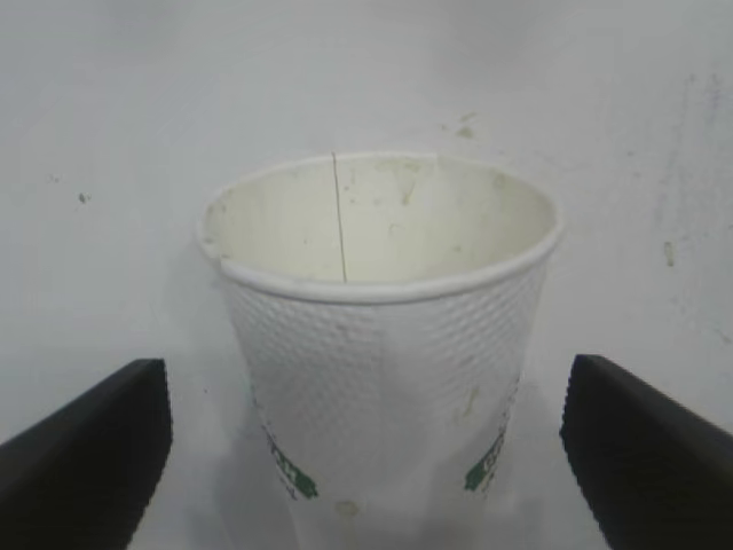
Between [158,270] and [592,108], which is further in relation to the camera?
[158,270]

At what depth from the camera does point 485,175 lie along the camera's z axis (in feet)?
0.669

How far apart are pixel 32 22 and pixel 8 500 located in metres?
0.209

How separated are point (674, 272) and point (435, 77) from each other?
4.12 inches

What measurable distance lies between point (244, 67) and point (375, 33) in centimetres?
4.9

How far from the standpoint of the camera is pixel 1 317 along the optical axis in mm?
284

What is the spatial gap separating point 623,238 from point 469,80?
75mm

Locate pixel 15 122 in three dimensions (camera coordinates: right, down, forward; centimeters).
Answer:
(-14.3, -5.5, 23.9)

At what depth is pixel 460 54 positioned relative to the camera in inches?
7.77

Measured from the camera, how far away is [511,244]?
0.678ft

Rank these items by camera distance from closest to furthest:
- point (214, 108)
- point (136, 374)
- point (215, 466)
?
point (136, 374), point (214, 108), point (215, 466)

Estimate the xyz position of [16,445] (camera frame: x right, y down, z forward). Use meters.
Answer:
(-0.051, 0.026, 0.085)

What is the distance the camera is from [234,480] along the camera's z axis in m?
0.281

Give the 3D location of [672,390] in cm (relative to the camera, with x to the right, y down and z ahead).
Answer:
(10.8, 4.7, 21.5)

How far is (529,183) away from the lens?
0.202 meters

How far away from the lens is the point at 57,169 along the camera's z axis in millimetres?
240

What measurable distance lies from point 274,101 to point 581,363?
0.483 feet

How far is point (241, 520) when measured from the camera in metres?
0.288

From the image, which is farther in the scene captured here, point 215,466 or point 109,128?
point 215,466

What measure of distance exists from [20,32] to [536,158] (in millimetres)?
198

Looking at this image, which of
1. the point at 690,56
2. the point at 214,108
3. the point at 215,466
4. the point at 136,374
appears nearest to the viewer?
the point at 136,374

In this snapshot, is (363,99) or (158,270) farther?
(158,270)

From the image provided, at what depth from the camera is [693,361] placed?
210mm
